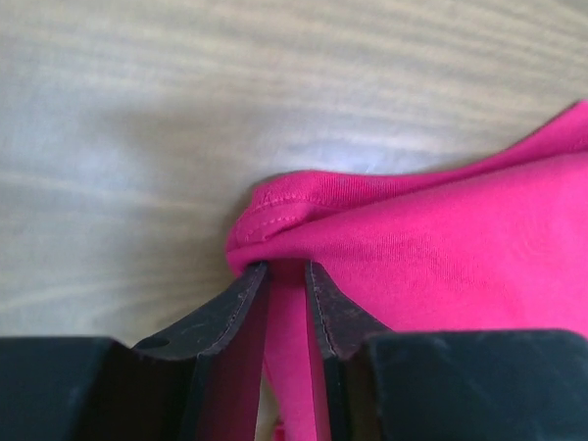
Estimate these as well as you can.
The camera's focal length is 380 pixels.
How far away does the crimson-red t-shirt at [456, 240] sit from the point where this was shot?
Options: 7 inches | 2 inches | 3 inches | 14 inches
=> 7 inches
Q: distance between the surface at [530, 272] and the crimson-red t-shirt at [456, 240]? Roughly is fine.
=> 2 inches
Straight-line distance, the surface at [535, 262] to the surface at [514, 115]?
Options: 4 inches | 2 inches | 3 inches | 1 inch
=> 3 inches
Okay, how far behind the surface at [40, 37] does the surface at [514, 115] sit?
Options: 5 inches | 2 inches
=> 2 inches
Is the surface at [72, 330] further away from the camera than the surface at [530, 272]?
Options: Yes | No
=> No
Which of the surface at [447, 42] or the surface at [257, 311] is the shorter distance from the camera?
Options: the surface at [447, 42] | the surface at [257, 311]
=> the surface at [257, 311]
